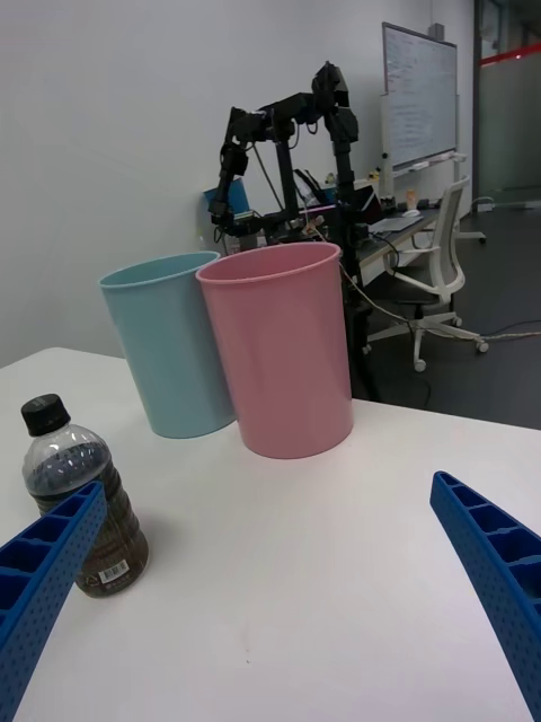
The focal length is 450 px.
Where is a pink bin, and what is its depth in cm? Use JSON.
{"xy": [281, 334], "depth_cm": 45.5}
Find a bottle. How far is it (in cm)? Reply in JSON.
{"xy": [59, 457], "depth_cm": 34.4}
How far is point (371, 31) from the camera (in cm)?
319.5
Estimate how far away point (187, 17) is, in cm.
190.7
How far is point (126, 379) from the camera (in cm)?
82.8
